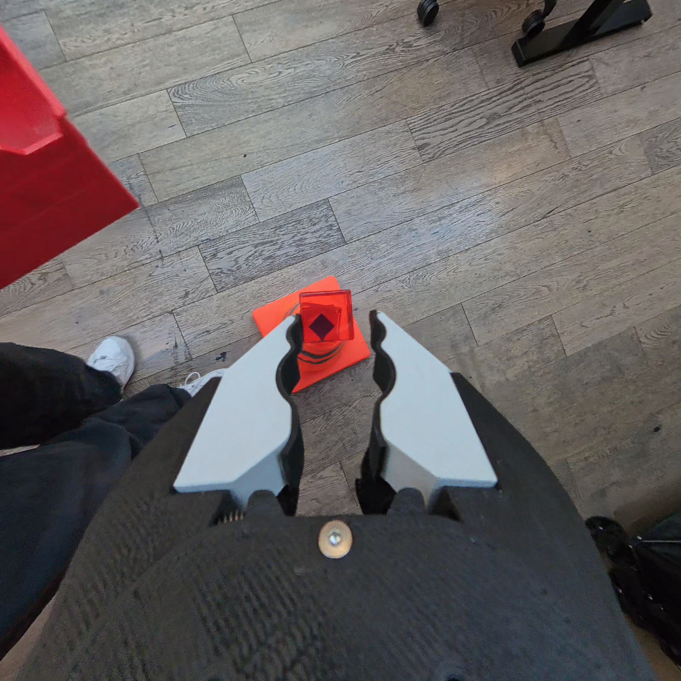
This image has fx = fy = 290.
Along the camera's viewing axis, point (587, 335) is 105.2 centimeters out.
Of the two, point (373, 318) and point (609, 45), the one nearest the camera is point (373, 318).
Looking through the camera, point (358, 108) is about 97.4 centimeters away.
The z-distance from the camera to point (538, 465) is 6.6 centimeters.
The picture puts point (147, 145) at a depth of 90.4 centimeters.
The scene depth at point (376, 157) is 97.9 centimeters.
